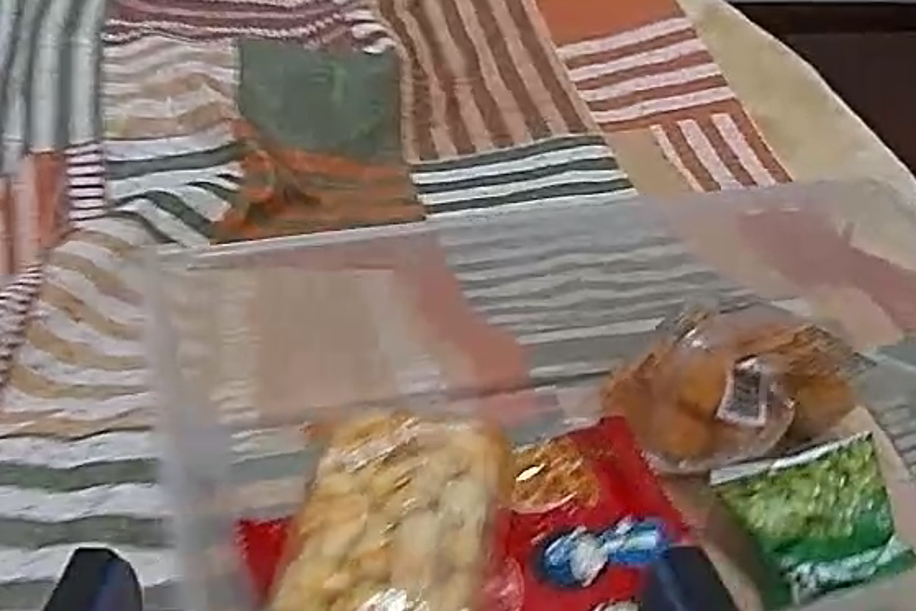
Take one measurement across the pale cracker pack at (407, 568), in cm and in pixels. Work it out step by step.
Physical span ≈ 5.0 cm
Edge pixels: (281, 553), (498, 580)
Span in pixels = √((498 − 281)² + (580 − 553)²) = 219 px
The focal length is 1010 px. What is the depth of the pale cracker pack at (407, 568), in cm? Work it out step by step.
Depth = focal length × physical span ÷ span in pixels = 1010 × 5.0 ÷ 219 = 23.1 cm
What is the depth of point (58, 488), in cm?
30.7
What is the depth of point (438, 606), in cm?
21.5
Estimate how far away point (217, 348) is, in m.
0.303
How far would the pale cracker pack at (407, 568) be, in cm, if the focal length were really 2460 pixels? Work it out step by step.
Depth = focal length × physical span ÷ span in pixels = 2460 × 5.0 ÷ 219 = 56.2 cm
